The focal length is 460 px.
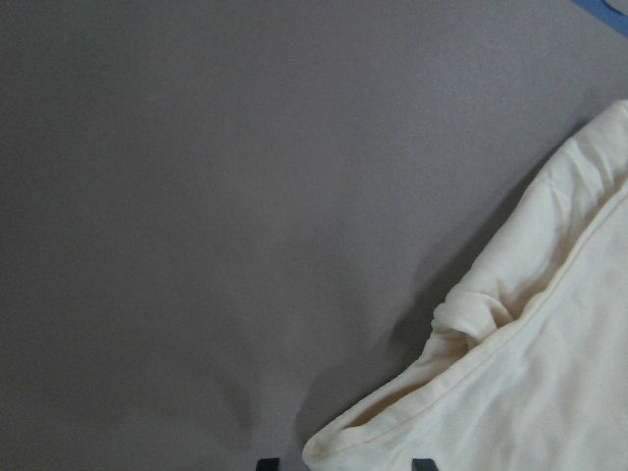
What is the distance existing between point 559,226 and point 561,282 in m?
0.024

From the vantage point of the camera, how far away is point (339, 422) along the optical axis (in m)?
0.172

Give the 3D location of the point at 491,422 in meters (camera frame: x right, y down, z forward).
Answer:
(0.070, 0.073, 0.180)

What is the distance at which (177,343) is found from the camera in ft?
0.546

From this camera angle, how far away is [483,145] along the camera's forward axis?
0.198 meters

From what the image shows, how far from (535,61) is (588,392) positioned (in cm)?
14.5

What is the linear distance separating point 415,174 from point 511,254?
0.051 metres

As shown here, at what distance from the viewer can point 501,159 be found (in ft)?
0.656

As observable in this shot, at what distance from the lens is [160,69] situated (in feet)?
0.554

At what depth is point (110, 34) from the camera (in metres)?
0.165

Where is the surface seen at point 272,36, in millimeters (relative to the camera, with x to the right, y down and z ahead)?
(-16, -79, 179)

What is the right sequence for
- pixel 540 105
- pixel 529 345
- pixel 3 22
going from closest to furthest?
pixel 3 22 < pixel 529 345 < pixel 540 105

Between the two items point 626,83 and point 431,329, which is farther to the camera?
point 626,83

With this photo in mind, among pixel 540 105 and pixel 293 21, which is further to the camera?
pixel 540 105

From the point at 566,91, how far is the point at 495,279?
9.7 cm

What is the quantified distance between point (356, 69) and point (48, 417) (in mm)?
172

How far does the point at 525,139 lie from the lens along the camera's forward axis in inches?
7.99

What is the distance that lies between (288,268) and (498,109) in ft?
0.380

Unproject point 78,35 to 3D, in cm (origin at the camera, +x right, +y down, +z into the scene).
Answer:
(-8.4, -7.3, 16.3)

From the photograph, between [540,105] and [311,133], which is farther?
[540,105]

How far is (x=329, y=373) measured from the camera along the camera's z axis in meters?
0.178

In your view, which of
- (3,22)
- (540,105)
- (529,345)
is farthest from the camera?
(540,105)

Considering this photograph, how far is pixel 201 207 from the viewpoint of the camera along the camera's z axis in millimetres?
170
